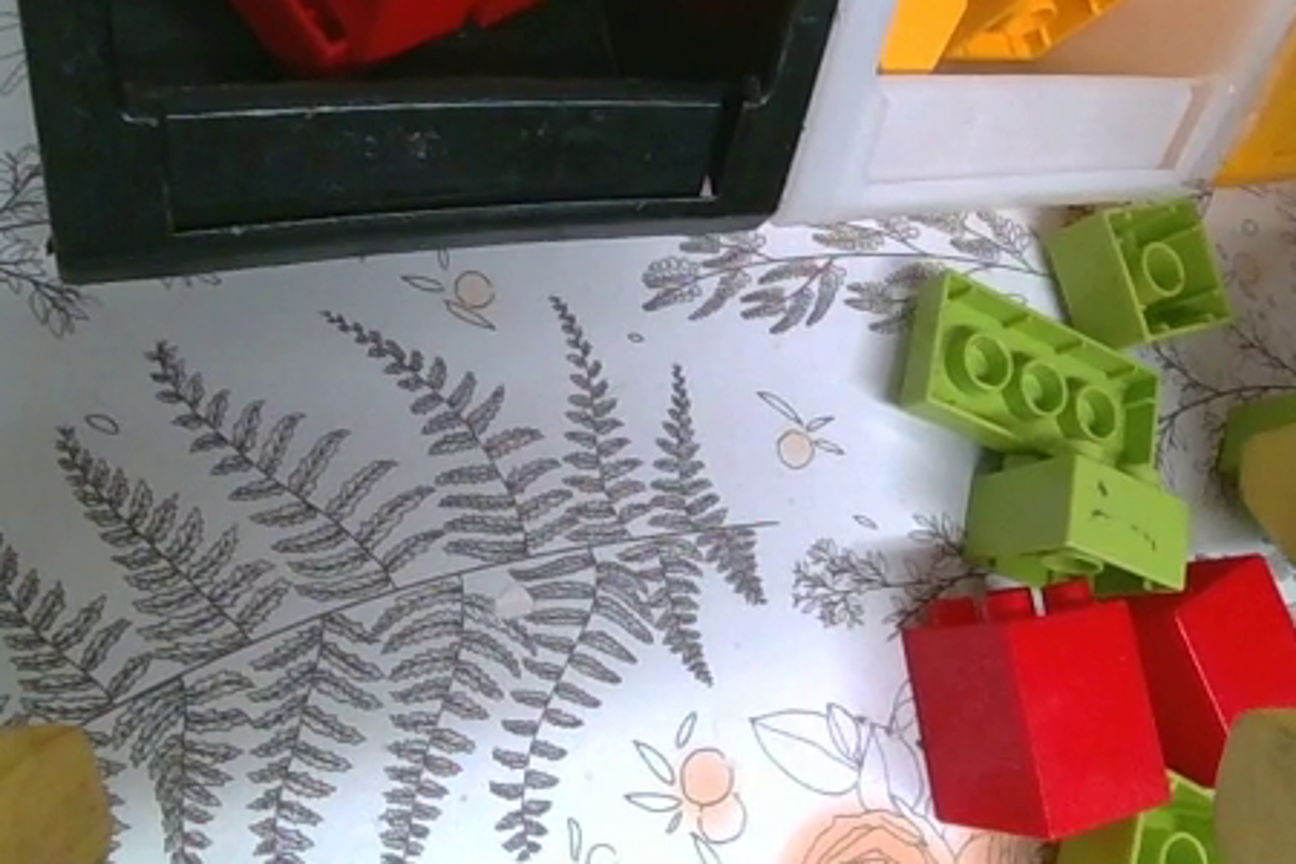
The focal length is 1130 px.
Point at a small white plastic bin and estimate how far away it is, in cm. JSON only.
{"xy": [1124, 113], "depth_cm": 23.8}
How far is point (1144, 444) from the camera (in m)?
0.256
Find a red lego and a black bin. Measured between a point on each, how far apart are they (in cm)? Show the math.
Red lego: pixel (1041, 738), depth ≈ 20.0 cm
Black bin: pixel (637, 105), depth ≈ 18.3 cm
Difference in the image plane ≈ 13.1 cm
Depth difference = 20.0 - 18.3 = 1.7 cm
Straight-line distance = √(difference in the image plane² + depth difference²) = √(13.1² + 1.7²) = 13.2 cm
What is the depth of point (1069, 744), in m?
0.203
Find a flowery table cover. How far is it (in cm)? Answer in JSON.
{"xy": [465, 588], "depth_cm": 19.6}
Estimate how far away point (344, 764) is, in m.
0.181
